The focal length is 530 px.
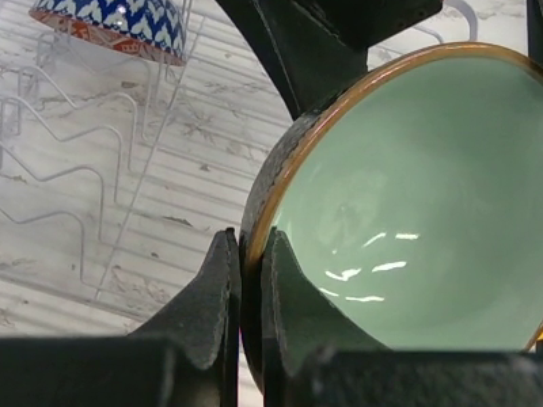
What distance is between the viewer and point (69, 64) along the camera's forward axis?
0.449 metres

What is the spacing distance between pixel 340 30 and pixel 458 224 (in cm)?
9.6

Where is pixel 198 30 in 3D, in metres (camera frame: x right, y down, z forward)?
(-0.068, -0.162, 0.490)

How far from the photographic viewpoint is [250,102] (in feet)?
1.553

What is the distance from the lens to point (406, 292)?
18.5cm

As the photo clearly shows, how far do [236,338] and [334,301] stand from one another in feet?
0.337

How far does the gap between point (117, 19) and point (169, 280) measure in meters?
0.188

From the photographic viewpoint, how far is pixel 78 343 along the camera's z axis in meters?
0.035

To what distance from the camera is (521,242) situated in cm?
18.1

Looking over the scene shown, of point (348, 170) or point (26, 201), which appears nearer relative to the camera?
point (348, 170)

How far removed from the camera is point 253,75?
486mm

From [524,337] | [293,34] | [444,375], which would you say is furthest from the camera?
[293,34]

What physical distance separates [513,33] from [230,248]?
22.66 inches

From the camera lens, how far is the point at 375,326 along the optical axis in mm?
180

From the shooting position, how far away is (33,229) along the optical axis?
0.389 meters

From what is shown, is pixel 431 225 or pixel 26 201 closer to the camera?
pixel 431 225

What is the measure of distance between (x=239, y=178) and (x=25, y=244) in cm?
17.1

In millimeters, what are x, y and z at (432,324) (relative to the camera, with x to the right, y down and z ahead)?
(55, 41, 184)

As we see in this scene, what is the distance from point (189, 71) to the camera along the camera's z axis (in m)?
0.473

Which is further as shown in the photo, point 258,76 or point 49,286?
point 258,76

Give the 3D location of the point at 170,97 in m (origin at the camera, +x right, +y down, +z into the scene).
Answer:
(-0.088, -0.093, 0.458)

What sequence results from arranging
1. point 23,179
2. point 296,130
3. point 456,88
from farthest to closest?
1. point 23,179
2. point 456,88
3. point 296,130
